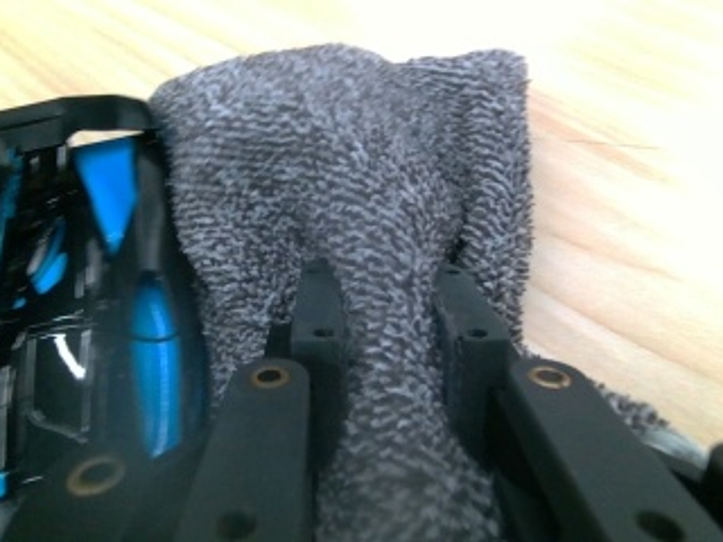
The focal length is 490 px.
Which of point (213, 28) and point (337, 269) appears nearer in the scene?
point (337, 269)

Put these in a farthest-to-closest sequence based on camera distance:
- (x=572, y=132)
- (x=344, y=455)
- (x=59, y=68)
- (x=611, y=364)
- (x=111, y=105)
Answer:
1. (x=59, y=68)
2. (x=572, y=132)
3. (x=611, y=364)
4. (x=111, y=105)
5. (x=344, y=455)

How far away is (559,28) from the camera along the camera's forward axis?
6.77 inches

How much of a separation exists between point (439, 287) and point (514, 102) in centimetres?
4.6

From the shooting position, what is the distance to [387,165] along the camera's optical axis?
0.290 feet

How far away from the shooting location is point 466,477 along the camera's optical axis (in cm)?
7.0

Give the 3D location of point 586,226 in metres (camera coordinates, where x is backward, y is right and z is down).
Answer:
(-0.134, 0.060, -0.012)

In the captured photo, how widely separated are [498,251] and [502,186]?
0.044ft

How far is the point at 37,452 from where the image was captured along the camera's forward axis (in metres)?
0.077

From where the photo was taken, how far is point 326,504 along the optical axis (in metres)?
0.068

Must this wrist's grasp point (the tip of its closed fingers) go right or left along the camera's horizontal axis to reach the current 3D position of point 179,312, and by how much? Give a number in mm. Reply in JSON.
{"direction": "left", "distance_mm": 35}

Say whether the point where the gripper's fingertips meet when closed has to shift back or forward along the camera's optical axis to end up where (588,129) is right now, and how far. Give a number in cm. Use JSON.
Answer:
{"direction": "forward", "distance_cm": 3.8}

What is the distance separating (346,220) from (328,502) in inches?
1.77

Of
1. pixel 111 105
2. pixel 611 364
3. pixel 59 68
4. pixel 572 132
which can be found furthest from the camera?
pixel 59 68

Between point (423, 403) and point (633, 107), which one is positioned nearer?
point (423, 403)

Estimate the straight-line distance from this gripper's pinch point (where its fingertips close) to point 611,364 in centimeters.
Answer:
5.7

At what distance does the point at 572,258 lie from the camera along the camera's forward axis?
0.426 ft

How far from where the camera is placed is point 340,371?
0.232ft

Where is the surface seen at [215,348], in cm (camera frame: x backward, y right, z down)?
(-8.9, -2.7, 1.4)

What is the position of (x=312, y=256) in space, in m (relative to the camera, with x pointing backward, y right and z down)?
(-0.090, -0.009, -0.003)

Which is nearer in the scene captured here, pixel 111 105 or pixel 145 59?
pixel 111 105

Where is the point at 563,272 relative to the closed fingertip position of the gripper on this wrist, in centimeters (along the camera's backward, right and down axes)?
(-1.5, 4.9, -0.6)

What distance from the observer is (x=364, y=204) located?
86 millimetres

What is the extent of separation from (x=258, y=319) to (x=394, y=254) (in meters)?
0.028

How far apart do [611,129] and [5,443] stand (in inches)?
6.65

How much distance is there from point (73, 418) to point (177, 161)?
0.049 meters

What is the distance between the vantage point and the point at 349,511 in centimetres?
6.7
